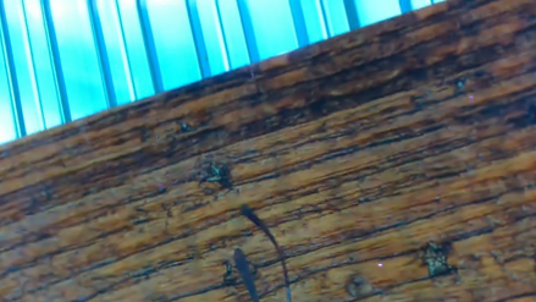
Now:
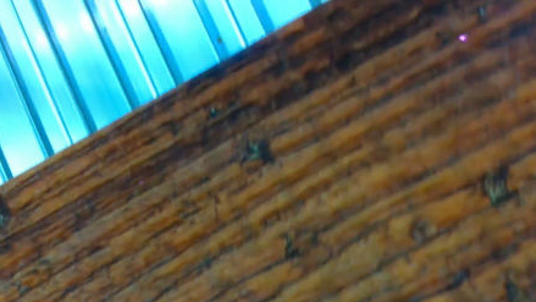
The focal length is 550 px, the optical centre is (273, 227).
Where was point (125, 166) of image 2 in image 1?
[88, 162]
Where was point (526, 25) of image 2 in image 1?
[500, 108]
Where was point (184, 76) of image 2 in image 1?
[165, 86]
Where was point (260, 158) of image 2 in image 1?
[219, 181]
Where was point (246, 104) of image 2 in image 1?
[217, 126]
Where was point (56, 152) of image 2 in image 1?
[28, 134]
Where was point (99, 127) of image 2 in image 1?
[73, 119]
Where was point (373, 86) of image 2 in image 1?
[340, 134]
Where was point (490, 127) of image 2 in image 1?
[444, 200]
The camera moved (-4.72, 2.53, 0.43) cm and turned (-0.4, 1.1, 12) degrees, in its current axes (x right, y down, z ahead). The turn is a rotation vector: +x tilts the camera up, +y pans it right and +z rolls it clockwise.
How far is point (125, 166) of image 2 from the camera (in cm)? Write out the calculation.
Same point in image 1: (88, 162)
Lens distortion: small
Without the rotation = (88, 162) rotated by (0.4, -1.1, -12) degrees = (66, 199)
Disparity in x = 66 - 125 = -59 px
Pixels from centre = 66 - 273 = -207 px
Depth = (focal length * move right - pixels from centre * move ahead) / disparity = (550 * (-4.72) - (-207) * 0.43) / (-59) = (-2596 - (-89.01)) / (-59) = -2506.99 / (-59) = 42.5 cm
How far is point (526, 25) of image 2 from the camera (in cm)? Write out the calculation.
Same point in image 1: (500, 108)
Lens distortion: small
Without the rotation = (500, 108) rotated by (0.4, -1.1, -12) degrees = (458, 62)
Disparity in x = 458 - 526 = -68 px
Pixels from centre = 458 - 273 = 185 px
Depth = (focal length * move right - pixels from centre * move ahead) / disparity = (550 * (-4.72) - 185 * 0.43) / (-68) = (-2596 - 79.55) / (-68) = -2675.55 / (-68) = 39.3 cm
